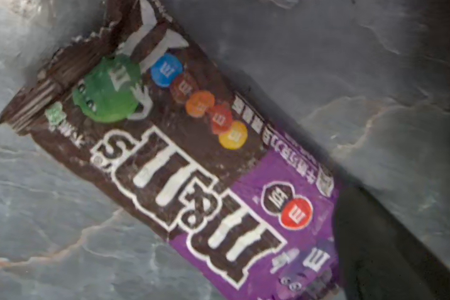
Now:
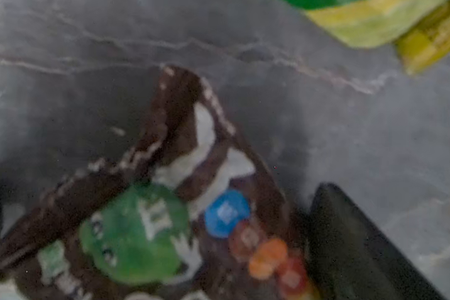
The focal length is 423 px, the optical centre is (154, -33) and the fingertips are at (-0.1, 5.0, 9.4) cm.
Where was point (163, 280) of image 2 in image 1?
[127, 117]
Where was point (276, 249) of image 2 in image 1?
[206, 97]
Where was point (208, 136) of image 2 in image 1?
[151, 19]
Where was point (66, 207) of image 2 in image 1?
[60, 72]
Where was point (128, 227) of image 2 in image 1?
[102, 84]
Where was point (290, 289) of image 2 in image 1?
[219, 126]
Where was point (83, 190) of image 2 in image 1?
[70, 58]
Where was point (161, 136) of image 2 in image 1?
[118, 18]
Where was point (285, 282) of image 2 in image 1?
[215, 121]
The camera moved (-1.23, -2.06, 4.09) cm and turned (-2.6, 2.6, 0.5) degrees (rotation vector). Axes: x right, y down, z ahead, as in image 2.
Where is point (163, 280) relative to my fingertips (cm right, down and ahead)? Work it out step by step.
Same point in image 1: (127, 117)
Lens distortion: small
With the camera's turn undone = (127, 117) rotated by (2.6, -2.6, -0.5) degrees = (109, 97)
Shift in y = 97 - 280 = -183 px
Pixels from centre = 97 - (-33) = 130 px
Depth = (focal length * move down - pixels from centre * move ahead) / shift = (423 * (-2.06) - 130 * 4.09) / (-183) = (-871.38 - 531.7) / (-183) = -1403.08 / (-183) = 7.7 cm
Right of the camera ~ 0.2 cm
Down from the camera ~ 5.3 cm
From the fingertips = (right, down, depth) - fingertips = (0.2, 5.3, 7.7) - (-0.1, 5.0, 9.4) = (0.3, 0.3, -1.7) cm
Between the fingers? yes
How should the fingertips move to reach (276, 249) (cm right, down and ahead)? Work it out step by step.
Same point in image 1: (206, 97)
Lens distortion: small
With the camera's turn undone = (206, 97) rotated by (2.6, -2.6, -0.5) degrees = (187, 75)
Shift in y = 75 - 249 = -174 px
Pixels from centre = 75 - (-33) = 108 px
Depth = (focal length * move down - pixels from centre * move ahead) / shift = (423 * (-2.06) - 108 * 4.09) / (-174) = (-871.38 - 441.72) / (-174) = -1313.1 / (-174) = 7.5 cm
Right of the camera ~ 2.2 cm
Down from the camera ~ 4.7 cm
From the fingertips = (right, down, depth) - fingertips = (2.2, 4.7, 7.5) - (-0.1, 5.0, 9.4) = (2.3, -0.3, -1.9) cm
Between the fingers? maybe
